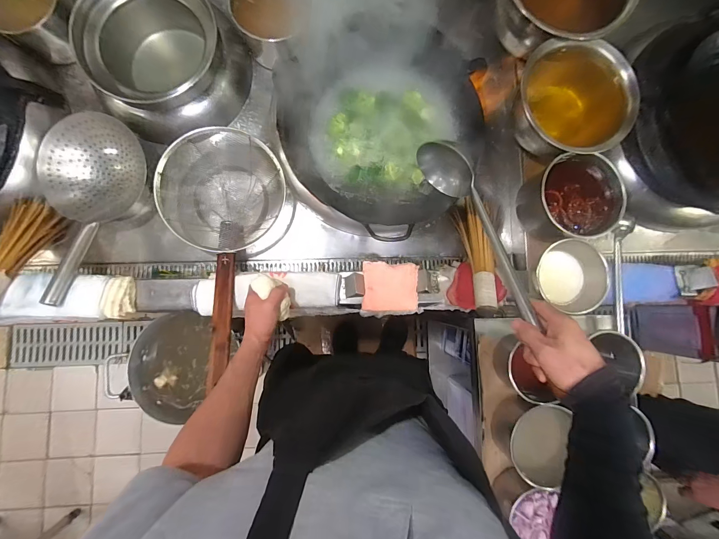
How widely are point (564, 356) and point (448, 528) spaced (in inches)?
10.24

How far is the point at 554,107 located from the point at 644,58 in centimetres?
22.8

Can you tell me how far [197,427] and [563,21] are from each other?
122.0 cm

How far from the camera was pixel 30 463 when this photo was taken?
4.512 feet

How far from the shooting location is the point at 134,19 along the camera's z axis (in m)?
0.755

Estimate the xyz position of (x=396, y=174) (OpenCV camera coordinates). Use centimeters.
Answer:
(8.7, -22.4, 73.6)

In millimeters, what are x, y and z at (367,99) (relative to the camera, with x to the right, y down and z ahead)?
(17, -392, 722)

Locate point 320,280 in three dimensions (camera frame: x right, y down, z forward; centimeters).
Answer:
(-9.1, 2.5, 73.5)

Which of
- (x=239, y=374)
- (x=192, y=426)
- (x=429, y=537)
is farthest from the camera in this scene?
(x=239, y=374)

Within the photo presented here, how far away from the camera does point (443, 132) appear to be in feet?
2.420

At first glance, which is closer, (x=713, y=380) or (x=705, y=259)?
(x=705, y=259)

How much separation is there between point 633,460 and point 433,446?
0.220 meters

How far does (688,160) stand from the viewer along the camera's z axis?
790mm

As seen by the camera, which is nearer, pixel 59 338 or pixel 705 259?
pixel 705 259

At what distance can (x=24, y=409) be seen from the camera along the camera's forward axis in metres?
1.398

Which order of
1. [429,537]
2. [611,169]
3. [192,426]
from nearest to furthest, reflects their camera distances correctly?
[429,537]
[192,426]
[611,169]

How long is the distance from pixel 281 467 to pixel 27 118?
975 mm

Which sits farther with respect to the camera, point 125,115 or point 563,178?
point 125,115

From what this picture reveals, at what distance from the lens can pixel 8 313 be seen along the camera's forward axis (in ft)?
2.220

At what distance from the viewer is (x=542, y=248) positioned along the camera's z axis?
0.748 m

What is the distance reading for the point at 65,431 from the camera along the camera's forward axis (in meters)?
1.405

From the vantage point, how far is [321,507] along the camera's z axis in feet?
0.810

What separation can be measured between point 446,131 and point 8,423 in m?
2.132
